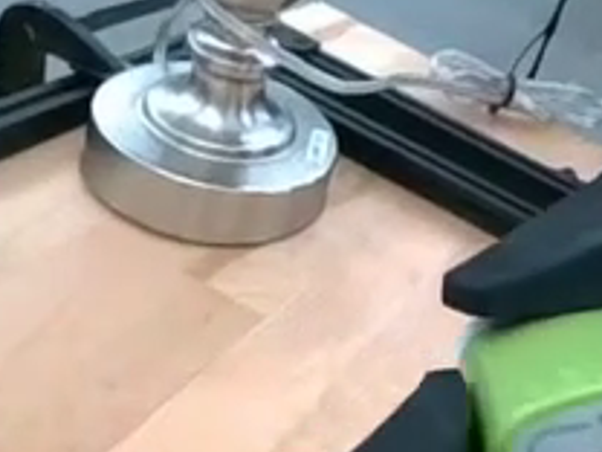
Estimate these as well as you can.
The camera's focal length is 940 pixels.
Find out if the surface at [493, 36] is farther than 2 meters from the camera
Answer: Yes.
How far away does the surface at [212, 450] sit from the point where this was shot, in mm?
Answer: About 380 millimeters.
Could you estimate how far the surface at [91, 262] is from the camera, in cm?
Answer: Its depth is about 45.4 centimeters.
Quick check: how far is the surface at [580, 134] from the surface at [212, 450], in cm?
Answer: It's about 38.7 centimeters.
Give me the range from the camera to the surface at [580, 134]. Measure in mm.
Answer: It's about 650 millimeters away.
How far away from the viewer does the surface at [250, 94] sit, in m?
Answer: 0.487 meters or so.
